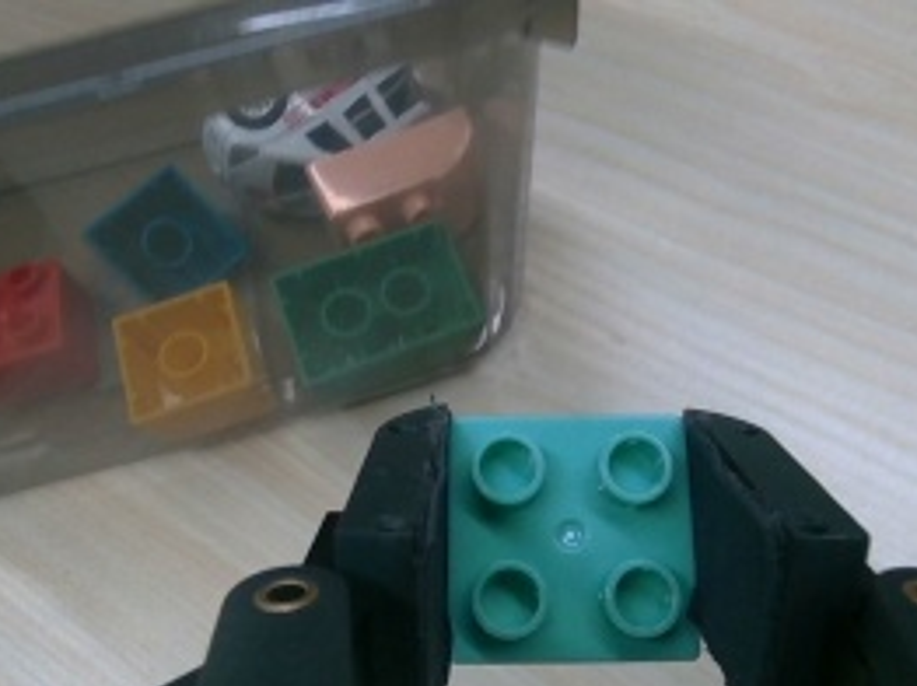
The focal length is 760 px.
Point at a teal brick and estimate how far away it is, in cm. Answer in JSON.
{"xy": [568, 488], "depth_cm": 9.6}
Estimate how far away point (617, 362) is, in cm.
21.5
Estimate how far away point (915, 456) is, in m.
0.20
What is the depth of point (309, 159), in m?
0.12
